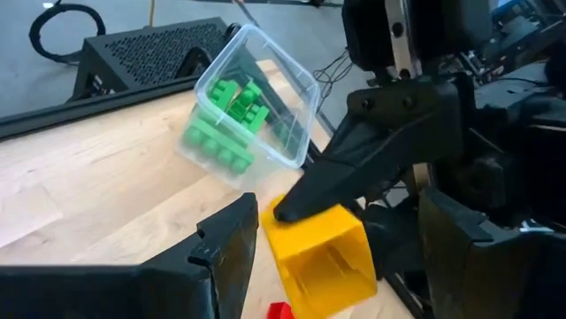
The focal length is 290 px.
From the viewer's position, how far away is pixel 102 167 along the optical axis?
15.33 inches

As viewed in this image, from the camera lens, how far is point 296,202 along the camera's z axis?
0.363 feet

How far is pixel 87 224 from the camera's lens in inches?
13.71

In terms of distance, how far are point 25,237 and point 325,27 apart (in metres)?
3.525

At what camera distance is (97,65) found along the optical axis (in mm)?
801

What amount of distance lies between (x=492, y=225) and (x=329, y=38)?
11.669 ft

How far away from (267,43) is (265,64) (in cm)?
5.2

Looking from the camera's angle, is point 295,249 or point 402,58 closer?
point 295,249

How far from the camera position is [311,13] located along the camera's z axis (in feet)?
10.755

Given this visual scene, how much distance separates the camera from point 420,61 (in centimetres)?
12.9

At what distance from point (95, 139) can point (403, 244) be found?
1.403 ft

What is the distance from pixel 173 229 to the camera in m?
0.413

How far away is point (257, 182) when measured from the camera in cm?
54.4

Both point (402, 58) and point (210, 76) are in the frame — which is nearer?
point (402, 58)

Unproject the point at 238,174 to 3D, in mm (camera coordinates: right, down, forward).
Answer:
(-85, 22, 522)

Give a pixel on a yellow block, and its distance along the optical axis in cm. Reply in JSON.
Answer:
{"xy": [319, 260], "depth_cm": 9.7}

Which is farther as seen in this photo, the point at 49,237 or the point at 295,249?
the point at 49,237

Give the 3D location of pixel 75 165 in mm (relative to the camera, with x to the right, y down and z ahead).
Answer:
(-273, 4, 370)
